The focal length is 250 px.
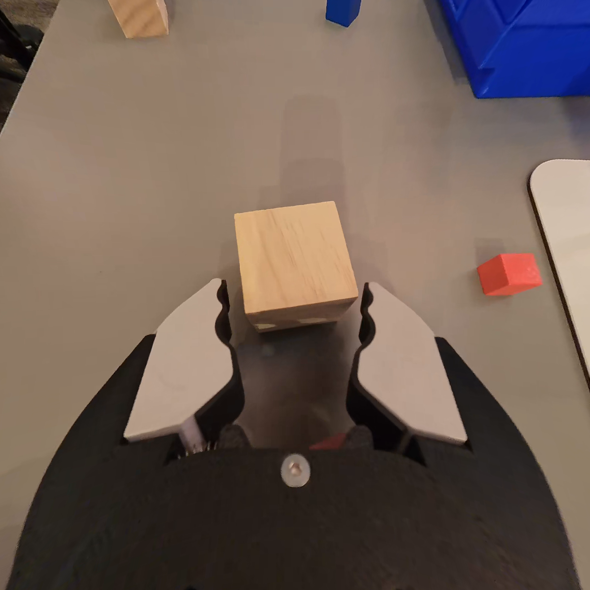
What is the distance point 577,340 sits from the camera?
0.509 ft

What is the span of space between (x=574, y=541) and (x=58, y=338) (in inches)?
11.81

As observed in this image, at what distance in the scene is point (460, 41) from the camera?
0.756 feet

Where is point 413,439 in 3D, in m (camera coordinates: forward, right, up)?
(0.061, 0.029, -0.036)

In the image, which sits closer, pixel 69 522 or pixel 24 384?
pixel 69 522

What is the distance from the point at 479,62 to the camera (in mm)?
189

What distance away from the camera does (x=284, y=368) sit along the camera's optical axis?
148mm

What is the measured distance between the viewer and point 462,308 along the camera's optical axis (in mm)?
161

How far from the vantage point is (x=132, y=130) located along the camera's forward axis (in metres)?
0.202

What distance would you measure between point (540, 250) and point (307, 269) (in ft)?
0.588

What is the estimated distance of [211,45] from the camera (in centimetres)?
23.5

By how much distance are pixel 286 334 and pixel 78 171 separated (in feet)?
0.653

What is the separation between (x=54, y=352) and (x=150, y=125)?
0.599ft

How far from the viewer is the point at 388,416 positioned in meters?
0.064

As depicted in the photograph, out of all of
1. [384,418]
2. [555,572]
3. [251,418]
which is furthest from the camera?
[251,418]

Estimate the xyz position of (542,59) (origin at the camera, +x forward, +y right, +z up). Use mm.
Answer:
(189, 188, 177)

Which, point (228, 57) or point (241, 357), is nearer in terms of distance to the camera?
point (241, 357)

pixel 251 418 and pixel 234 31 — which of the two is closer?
pixel 251 418

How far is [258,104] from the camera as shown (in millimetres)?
214

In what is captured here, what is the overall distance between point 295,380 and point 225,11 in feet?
1.169

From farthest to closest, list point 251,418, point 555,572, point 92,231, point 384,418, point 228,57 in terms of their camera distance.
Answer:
1. point 228,57
2. point 92,231
3. point 251,418
4. point 384,418
5. point 555,572

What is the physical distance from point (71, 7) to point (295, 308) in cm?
38.9

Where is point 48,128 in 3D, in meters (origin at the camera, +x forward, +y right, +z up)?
(0.201, -0.196, 0.132)
